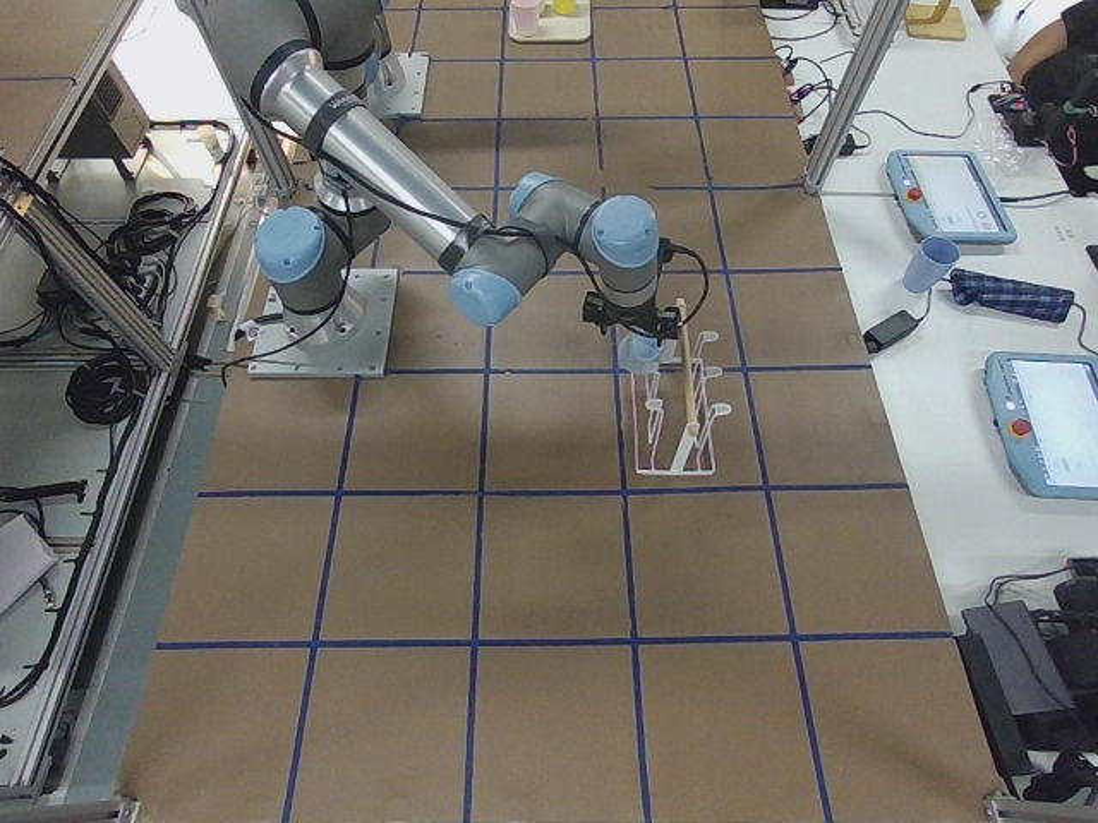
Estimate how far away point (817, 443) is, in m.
1.098
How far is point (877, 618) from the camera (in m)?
0.955
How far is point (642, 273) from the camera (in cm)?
77.9
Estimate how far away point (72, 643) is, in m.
1.576
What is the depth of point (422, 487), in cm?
106.5
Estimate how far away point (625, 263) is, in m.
0.748
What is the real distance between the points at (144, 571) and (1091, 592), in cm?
216.3
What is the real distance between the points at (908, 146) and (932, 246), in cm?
40.7
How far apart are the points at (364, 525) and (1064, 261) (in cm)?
157.7
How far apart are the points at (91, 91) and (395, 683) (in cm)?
166.3
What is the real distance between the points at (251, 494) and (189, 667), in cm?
27.1
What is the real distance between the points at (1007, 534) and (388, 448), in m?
1.085
